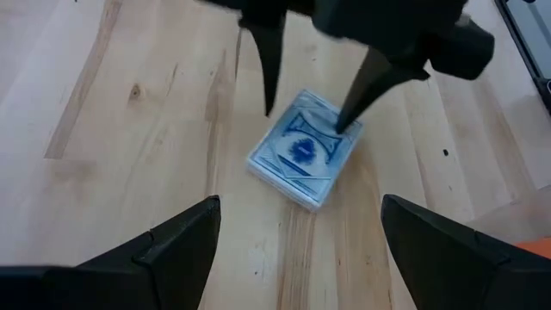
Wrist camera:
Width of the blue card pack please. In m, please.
0.063

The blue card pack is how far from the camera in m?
0.220

